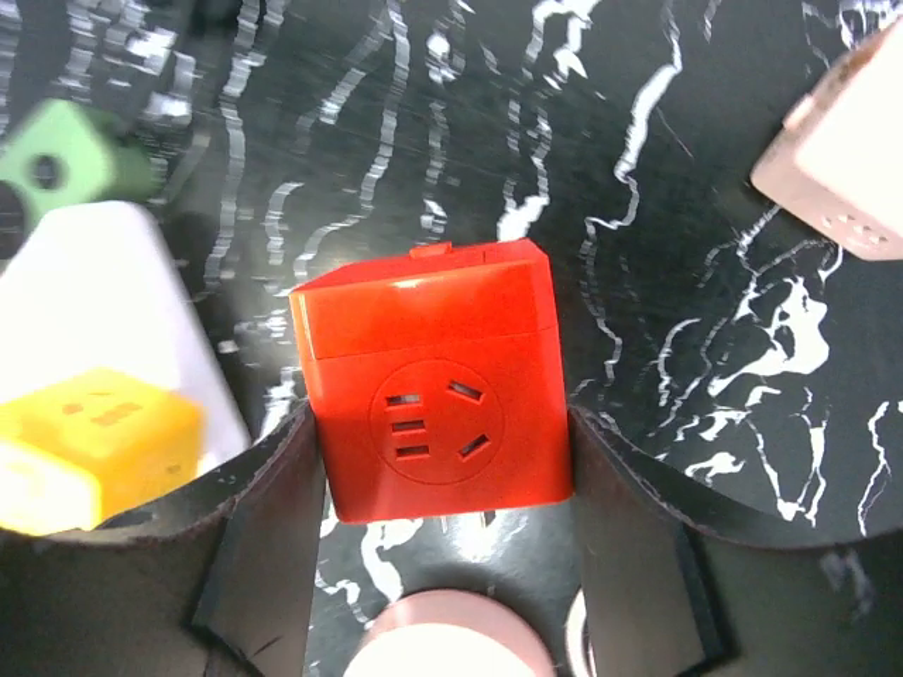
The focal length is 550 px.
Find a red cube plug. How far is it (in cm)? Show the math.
Pixel: (435, 397)
Opposite edges: (308, 395), (562, 366)
Span in pixels = √((562 − 308)² + (395 − 366)²) = 256 px
Actual span ≈ 5.8 cm
Distance = focal length × actual span ÷ span in pixels = 550 × 5.8 ÷ 256 = 12.5 cm
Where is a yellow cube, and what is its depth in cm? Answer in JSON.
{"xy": [92, 444], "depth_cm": 19.8}
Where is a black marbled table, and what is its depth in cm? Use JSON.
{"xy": [677, 184], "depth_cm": 22.9}
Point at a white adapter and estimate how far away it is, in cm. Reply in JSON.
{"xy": [99, 305], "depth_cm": 23.4}
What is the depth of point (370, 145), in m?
0.251
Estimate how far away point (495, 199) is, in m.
0.243
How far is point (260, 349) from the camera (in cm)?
27.3
